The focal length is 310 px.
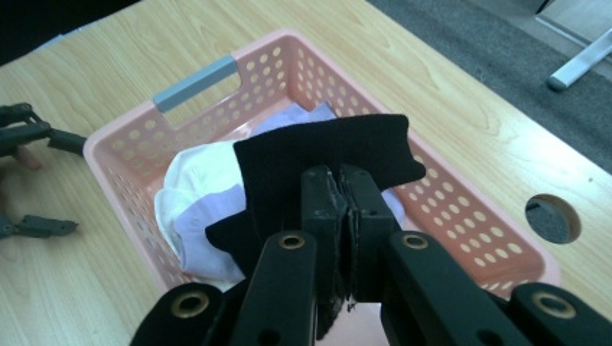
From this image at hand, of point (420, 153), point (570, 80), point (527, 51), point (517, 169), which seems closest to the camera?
point (420, 153)

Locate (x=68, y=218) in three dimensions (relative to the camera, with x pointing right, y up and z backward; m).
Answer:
(-0.232, -0.044, -0.306)

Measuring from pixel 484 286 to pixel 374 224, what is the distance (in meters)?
0.230

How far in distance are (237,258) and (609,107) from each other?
4.712ft

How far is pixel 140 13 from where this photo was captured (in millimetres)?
432

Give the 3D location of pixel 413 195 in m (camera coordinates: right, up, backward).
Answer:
(0.098, -0.019, -0.281)

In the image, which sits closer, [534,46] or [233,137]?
[233,137]

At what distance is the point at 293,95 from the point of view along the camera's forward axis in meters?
0.355

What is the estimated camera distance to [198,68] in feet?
1.272

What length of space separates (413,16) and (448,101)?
45.67 inches

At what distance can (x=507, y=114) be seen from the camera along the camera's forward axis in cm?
34.9

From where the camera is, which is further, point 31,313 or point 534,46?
point 534,46

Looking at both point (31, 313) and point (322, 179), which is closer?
point (322, 179)

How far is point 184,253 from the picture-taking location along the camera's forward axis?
9.80 inches

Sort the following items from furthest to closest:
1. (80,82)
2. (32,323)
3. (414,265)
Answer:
(80,82), (32,323), (414,265)

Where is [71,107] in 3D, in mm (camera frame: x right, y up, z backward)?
(-274, 78, -365)

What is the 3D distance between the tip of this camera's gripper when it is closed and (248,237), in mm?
165

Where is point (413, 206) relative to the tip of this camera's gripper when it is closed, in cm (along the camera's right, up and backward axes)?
(9.2, -2.3, -17.9)

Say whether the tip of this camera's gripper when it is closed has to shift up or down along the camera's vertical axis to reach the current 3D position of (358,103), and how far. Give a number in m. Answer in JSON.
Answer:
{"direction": "up", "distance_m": 0.069}

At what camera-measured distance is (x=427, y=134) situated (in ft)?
1.116

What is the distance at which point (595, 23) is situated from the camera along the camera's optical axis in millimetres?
1231

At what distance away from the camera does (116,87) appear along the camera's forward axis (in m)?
0.377

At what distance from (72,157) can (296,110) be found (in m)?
0.246

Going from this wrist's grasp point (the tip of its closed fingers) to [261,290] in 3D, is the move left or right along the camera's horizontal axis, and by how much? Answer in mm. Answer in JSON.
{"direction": "left", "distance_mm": 17}

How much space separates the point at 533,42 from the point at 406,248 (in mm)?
1562

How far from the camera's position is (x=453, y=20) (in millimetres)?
1300

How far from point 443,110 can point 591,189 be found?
0.160 meters
